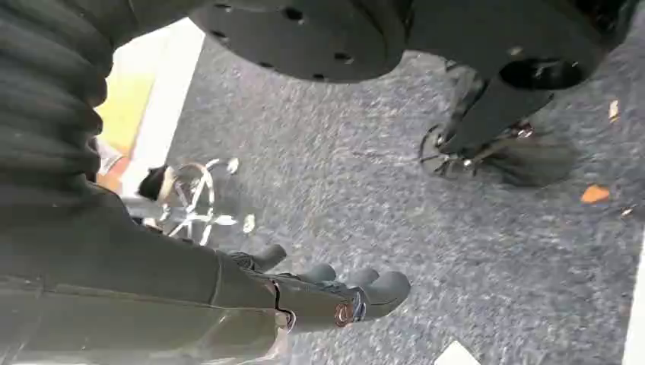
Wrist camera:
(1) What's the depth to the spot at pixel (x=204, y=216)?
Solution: Close to 103.4 cm.
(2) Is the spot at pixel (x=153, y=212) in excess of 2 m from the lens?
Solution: no
